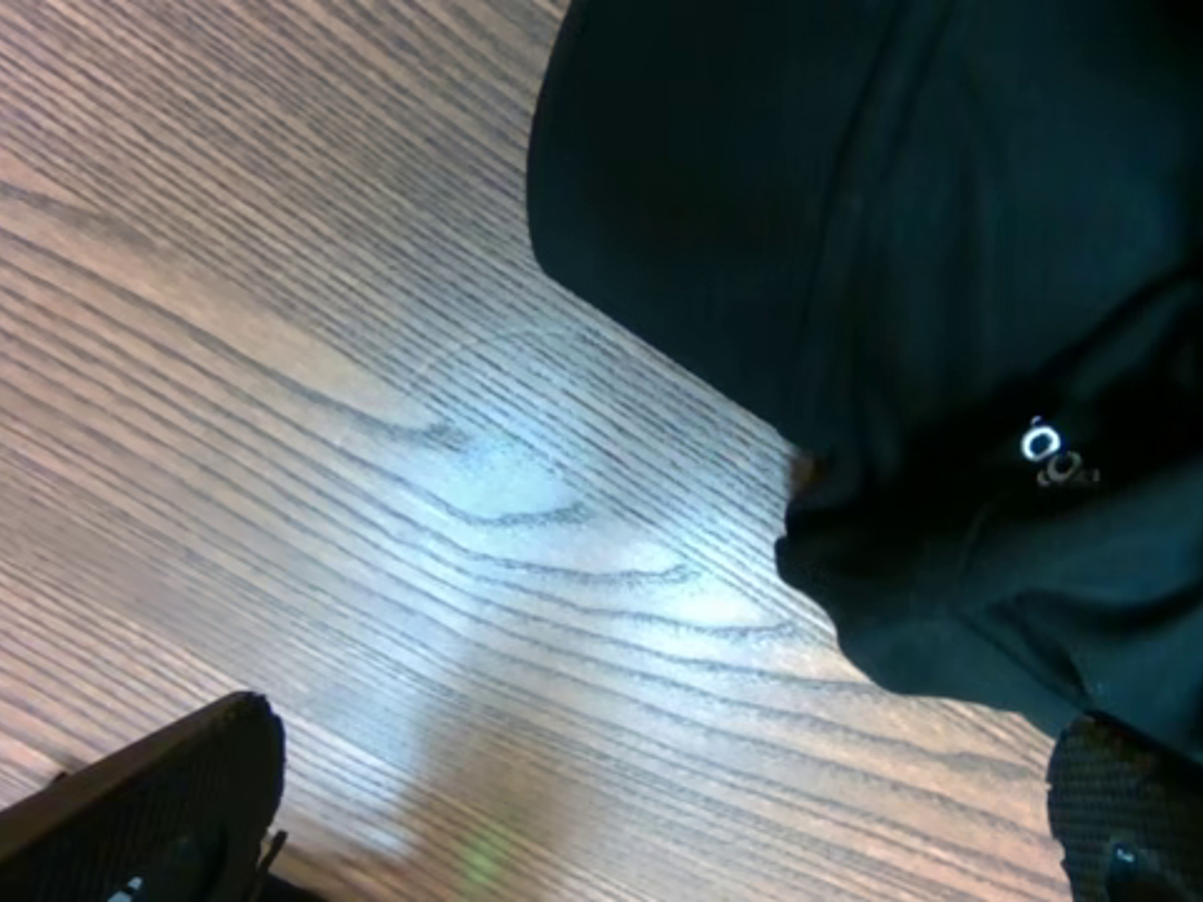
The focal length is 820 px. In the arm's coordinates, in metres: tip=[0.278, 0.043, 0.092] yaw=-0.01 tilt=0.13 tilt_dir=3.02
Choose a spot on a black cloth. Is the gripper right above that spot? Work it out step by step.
Black cloth: at (1046, 239)
Going straight down, the gripper lands at: (725, 411)
Error right in the image ≈ 0.060 m
Error up in the image ≈ 0.043 m
Image right, in the arm's axes = (cos(yaw), sin(yaw)) = (cos(-0.01), sin(-0.01)) = (1.000, -0.010)
Image up, in the arm's axes = (-sin(yaw), cos(yaw)) = (0.010, 1.000)
Move = error right * image right + error up * image up = 0.060 * (1.000, -0.010) + 0.043 * (0.010, 1.000) = (0.060, 0.042) m
Goal = tip + move = (0.278, 0.043) + (0.060, 0.042) = (0.338, 0.085) m
Length of the move = sqrt(0.060^2 + 0.042^2) = 0.073 m
Lined up (within 0.02 m)? 0.073 >= 0.02, so no
